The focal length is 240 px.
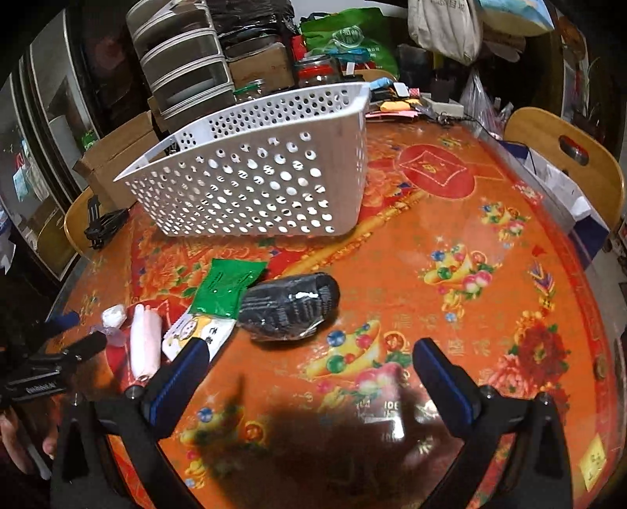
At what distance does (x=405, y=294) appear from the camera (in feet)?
0.593

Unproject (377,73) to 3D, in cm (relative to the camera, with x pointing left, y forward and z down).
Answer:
(-26.8, 69.9, -78.5)

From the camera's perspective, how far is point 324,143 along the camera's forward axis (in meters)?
0.145

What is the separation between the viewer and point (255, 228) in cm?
23.8

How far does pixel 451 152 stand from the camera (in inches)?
12.67

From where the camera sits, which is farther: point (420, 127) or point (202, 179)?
point (420, 127)

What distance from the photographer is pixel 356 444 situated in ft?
0.389

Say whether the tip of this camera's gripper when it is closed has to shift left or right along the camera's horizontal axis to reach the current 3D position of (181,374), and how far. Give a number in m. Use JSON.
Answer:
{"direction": "left", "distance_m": 0.053}

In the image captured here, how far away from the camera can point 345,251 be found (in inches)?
8.81

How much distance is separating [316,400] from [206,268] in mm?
183

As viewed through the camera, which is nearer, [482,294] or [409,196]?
[482,294]

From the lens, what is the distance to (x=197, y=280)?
0.793 feet

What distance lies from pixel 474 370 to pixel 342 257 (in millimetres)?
148

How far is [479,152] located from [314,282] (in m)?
0.403

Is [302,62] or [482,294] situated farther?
[302,62]

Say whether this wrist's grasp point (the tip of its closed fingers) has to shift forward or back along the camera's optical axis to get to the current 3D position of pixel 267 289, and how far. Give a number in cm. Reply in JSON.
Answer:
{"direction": "forward", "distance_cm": 3.1}

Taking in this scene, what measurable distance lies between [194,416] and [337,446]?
0.110 meters

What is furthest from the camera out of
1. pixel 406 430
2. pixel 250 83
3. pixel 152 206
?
pixel 250 83

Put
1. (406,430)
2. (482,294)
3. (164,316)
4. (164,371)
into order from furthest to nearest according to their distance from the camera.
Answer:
(164,316) → (482,294) → (406,430) → (164,371)

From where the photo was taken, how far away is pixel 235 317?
189 millimetres

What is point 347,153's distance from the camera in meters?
0.160

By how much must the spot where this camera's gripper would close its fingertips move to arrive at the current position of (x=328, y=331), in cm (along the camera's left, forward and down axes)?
(-1.2, 4.6, 1.0)

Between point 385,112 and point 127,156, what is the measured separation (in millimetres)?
623

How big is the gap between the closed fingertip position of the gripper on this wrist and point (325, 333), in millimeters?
48

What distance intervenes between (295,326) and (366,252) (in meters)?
0.104

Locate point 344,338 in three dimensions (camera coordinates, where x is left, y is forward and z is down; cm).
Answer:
(-2.5, 16.9, 5.1)

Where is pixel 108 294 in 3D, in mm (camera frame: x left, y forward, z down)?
(305, 268, 39)
